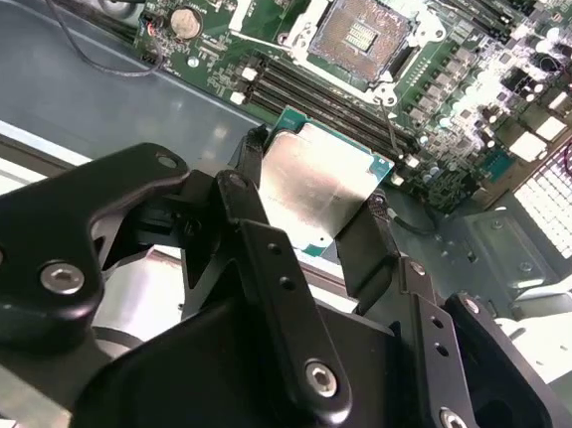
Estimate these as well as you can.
- point (537, 401) range from camera: 8.7cm
- point (253, 88) range from camera: 29.3cm
- point (9, 107) range from camera: 17.8cm
- point (184, 20) range from camera: 26.8cm
- point (373, 385) range from camera: 7.7cm
